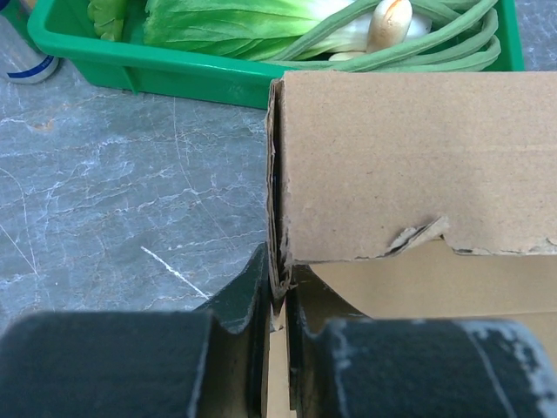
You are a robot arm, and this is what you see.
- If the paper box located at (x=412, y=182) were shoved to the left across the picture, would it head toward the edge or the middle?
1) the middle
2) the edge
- 1)
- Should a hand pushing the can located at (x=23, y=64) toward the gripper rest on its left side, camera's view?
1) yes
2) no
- 1)
